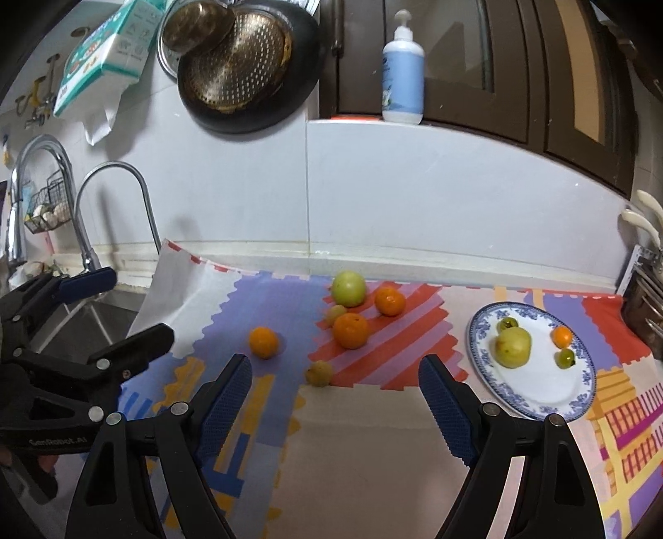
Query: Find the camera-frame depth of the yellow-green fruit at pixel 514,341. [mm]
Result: 229 mm, roughly.
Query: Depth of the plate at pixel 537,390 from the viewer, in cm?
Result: That's 20.8 cm.
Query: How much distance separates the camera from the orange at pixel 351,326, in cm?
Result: 27.3 cm or so.
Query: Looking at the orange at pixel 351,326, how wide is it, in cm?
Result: 4.0 cm wide.
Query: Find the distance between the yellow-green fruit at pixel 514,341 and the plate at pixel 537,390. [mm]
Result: approx 72 mm
